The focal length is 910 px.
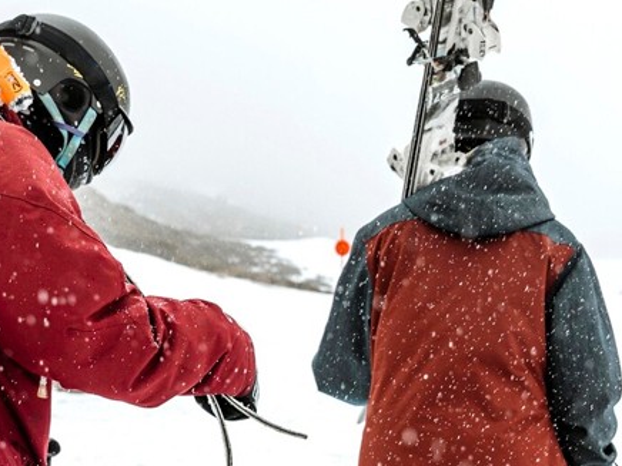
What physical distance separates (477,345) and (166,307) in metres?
1.19

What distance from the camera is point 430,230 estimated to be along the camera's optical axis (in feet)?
9.21

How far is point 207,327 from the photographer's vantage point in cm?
179

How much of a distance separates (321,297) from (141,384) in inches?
794

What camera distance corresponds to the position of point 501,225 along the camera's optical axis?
105 inches

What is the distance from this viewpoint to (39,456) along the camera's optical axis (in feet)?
5.37

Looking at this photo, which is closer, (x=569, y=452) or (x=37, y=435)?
(x=37, y=435)

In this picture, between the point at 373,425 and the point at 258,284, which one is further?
the point at 258,284

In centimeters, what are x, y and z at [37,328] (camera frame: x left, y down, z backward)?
(45, 16, -148)

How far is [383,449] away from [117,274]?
1.40m

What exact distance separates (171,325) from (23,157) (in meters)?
0.41

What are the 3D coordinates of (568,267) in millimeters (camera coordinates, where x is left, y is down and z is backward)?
(-712, 99, -2711)

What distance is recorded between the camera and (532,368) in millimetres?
2666

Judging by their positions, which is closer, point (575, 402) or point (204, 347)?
point (204, 347)

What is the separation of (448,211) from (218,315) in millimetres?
1044

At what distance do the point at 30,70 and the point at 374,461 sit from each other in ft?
4.88

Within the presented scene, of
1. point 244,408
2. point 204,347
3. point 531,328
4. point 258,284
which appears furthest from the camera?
point 258,284

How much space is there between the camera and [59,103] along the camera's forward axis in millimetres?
2195

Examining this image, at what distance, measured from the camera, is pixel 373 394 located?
2853mm

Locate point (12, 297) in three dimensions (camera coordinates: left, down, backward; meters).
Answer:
(0.49, 0.11, -1.46)

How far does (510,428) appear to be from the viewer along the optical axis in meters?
2.58

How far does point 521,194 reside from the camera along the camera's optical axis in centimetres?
271

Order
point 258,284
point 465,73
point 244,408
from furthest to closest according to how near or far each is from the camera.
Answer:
point 258,284
point 465,73
point 244,408
